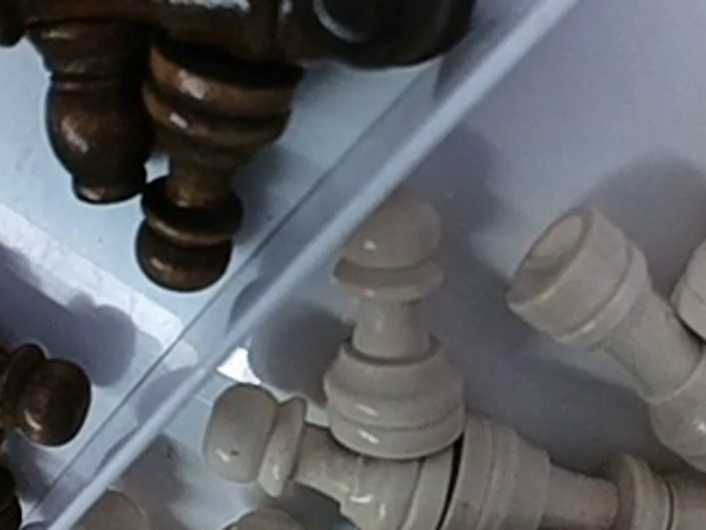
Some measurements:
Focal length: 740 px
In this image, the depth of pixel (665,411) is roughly 0.073 m.
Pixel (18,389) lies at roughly 0.086 m from the camera.
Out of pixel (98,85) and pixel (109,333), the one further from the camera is pixel (109,333).
